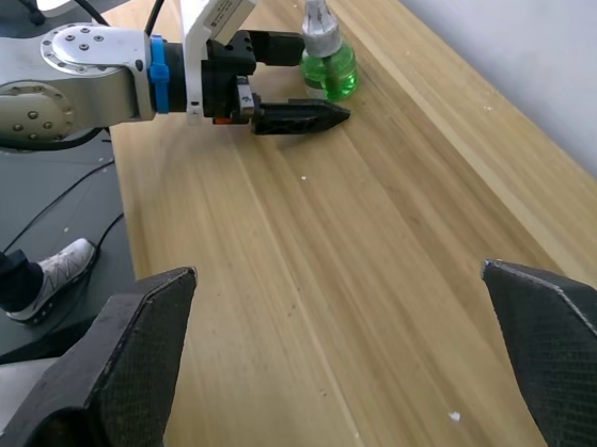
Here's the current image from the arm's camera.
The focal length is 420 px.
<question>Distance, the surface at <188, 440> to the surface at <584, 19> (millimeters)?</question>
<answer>322 mm</answer>
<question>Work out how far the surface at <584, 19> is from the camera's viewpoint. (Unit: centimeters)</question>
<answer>23.7 cm</answer>
